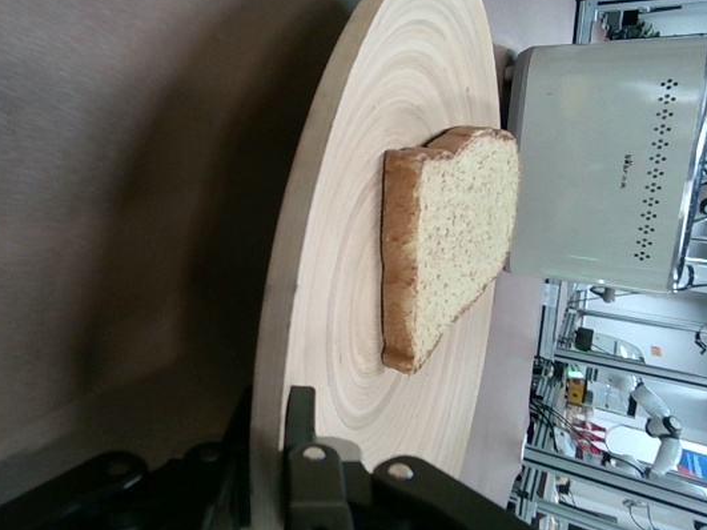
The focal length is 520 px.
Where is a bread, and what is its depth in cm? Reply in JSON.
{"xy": [444, 248], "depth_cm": 26.0}
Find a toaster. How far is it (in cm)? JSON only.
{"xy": [603, 163], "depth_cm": 49.9}
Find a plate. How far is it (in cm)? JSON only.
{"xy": [344, 263], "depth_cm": 20.9}
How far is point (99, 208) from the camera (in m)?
0.127
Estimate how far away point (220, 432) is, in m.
0.181
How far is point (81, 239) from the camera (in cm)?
12.4
